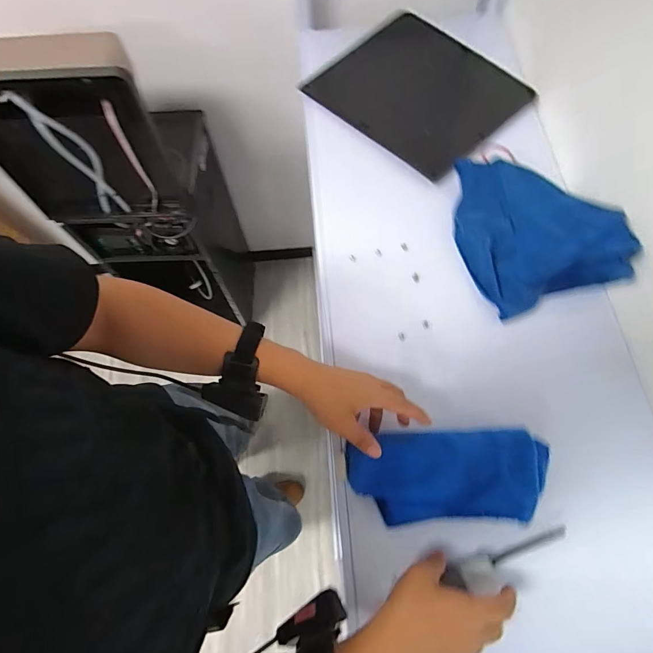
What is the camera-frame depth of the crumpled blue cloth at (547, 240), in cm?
52.3
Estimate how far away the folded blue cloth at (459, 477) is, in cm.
41.2
